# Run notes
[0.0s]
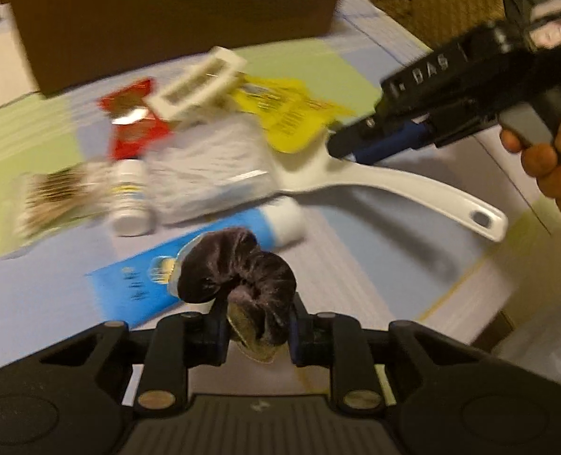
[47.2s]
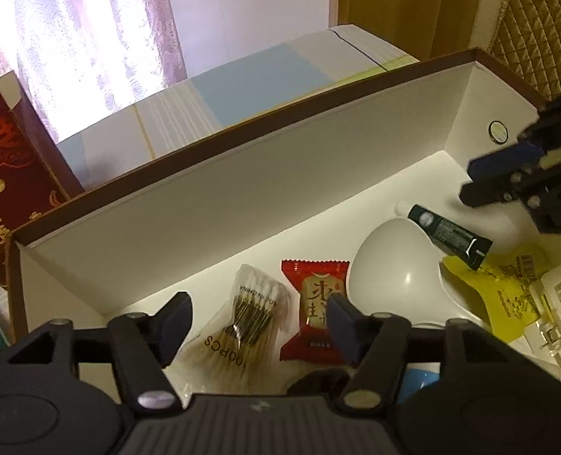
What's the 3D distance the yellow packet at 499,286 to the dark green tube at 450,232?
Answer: 2.2 inches
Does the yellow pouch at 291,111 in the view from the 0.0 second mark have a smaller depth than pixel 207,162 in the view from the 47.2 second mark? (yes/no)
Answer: no
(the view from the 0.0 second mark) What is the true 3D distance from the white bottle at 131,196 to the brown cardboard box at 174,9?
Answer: 7.3 inches
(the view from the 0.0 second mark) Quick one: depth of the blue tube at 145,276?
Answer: 8.0 inches
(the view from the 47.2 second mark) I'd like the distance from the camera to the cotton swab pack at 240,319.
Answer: 7.9 inches
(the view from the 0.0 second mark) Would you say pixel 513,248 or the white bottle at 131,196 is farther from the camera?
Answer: pixel 513,248
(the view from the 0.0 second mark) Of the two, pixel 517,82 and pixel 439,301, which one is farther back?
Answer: pixel 439,301
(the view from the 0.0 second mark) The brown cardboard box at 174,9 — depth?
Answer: 10.3 inches
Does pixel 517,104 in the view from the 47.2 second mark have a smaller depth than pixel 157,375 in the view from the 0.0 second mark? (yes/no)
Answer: no
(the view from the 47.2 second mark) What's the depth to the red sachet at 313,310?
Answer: 8.1 inches
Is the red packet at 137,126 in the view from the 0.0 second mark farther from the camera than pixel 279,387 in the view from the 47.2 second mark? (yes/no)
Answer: yes
